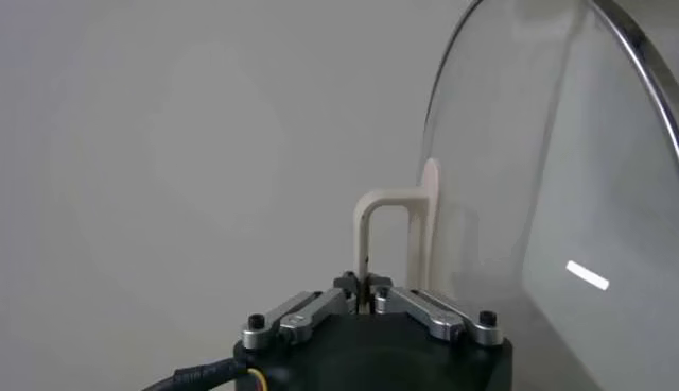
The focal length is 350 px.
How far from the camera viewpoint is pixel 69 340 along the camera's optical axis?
0.73 m

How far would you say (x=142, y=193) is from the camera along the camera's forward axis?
24.17 inches

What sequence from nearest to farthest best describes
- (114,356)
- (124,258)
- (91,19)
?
(91,19)
(124,258)
(114,356)

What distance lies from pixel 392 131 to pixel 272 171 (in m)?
0.21

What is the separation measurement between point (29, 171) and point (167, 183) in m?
0.25

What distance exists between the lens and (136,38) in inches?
20.83

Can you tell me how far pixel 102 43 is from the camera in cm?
53.3

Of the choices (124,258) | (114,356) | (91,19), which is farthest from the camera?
(114,356)

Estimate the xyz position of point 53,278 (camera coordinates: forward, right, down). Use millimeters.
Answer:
(683, -573, 158)

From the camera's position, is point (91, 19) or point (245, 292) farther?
point (245, 292)

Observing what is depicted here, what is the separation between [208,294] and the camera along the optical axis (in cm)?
68.1

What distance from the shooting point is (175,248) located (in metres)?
0.65

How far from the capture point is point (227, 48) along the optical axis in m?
0.53

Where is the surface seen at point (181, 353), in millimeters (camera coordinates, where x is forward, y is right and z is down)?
(734, -342, 327)

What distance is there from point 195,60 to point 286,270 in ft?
1.27

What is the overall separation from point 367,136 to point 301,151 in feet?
0.36

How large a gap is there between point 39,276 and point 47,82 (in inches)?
15.10

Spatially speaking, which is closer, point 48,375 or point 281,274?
point 281,274

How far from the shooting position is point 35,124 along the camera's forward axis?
0.58 m

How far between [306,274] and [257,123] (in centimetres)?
28.9

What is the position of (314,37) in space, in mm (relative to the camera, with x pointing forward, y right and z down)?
(517, -42, -239)

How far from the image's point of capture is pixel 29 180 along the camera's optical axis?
0.61 m
